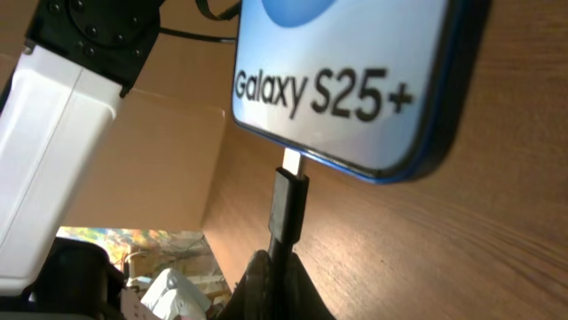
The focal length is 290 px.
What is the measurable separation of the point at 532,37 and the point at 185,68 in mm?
732

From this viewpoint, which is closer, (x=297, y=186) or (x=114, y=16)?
(x=297, y=186)

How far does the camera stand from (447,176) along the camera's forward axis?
30.0 cm

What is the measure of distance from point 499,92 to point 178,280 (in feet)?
5.873

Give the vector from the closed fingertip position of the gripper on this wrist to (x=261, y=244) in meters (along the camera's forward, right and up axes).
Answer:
(0.507, -0.042, -0.144)

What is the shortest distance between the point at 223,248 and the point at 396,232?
0.536 metres

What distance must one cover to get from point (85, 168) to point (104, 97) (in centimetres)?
5.7

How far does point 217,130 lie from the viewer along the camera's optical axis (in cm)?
87.3

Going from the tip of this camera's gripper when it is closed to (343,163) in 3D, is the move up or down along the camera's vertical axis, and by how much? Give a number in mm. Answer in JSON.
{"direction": "up", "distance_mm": 34}

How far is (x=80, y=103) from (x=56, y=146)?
3.5 centimetres

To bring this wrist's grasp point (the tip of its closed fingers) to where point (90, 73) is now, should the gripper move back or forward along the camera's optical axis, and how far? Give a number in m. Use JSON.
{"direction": "forward", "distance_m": 0.083}

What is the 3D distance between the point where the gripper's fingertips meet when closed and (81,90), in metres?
0.171

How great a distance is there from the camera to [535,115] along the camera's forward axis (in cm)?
24.5

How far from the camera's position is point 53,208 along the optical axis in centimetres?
20.7

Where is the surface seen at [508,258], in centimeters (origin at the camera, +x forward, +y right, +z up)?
(24.6, 19.6, -8.5)

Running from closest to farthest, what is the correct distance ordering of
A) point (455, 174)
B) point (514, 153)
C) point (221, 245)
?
point (514, 153), point (455, 174), point (221, 245)

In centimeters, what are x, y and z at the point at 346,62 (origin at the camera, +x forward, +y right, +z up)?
(5.4, 1.2, 1.8)

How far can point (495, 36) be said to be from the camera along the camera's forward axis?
0.919 ft

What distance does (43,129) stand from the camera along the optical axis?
0.182 m

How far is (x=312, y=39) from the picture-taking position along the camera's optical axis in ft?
0.202

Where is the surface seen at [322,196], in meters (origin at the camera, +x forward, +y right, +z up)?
(0.463, 0.066, -0.060)

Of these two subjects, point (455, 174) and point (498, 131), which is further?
point (455, 174)

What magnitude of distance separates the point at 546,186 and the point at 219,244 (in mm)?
713

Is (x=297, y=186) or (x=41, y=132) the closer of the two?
(x=297, y=186)

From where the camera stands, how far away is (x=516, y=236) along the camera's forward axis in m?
0.244

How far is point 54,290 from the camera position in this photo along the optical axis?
237 millimetres

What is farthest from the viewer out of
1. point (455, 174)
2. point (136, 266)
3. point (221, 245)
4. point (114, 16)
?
point (136, 266)
